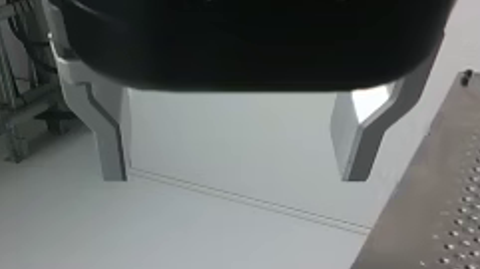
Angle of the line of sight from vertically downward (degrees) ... 64
